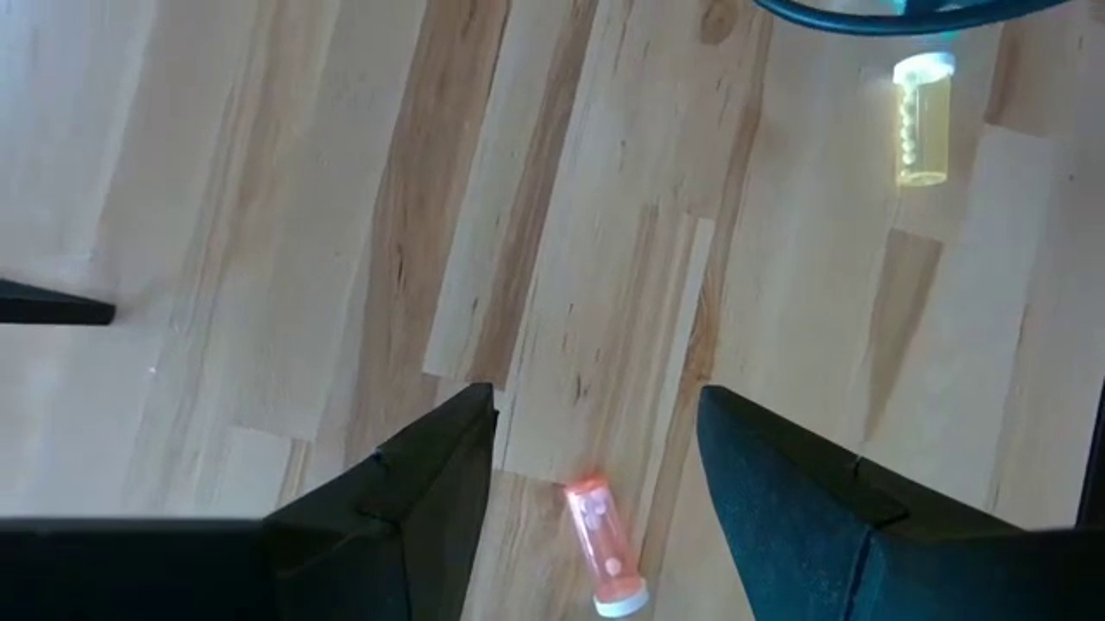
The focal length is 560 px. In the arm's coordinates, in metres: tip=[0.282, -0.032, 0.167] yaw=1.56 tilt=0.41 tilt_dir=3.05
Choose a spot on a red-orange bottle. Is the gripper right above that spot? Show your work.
Red-orange bottle: at (603, 552)
Going straight down, the gripper lands at: (565, 373)
Error right in the image ≈ 0.019 m
Error up in the image ≈ -0.092 m
Image right, in the arm's axes = (cos(yaw), sin(yaw)) = (cos(1.56), sin(1.56)) = (0.011, 1.000)
Image up, in the arm's axes = (-sin(yaw), cos(yaw)) = (-1.000, 0.011)
Move = error right × image right + error up × image up = 0.019 × (0.011, 1.000) + (-0.092) × (-1.000, 0.011) = (0.092, 0.018) m
Target = tip + move = (0.282, -0.032) + (0.092, 0.018) = (0.374, -0.014) m
Distance to move = √(0.092² + 0.018²) = 0.094 m
Lined up (within 0.02 m)? 0.094 ≥ 0.02, so no
